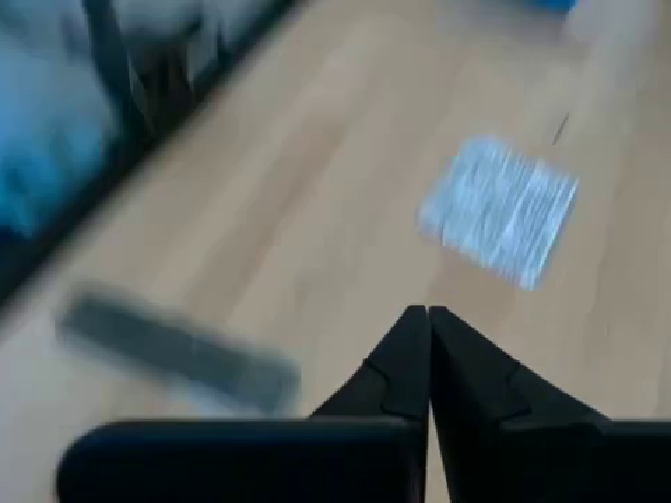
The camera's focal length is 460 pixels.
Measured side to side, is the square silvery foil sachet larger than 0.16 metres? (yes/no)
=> No
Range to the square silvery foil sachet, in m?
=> 0.298
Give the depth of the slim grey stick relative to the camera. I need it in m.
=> 0.232
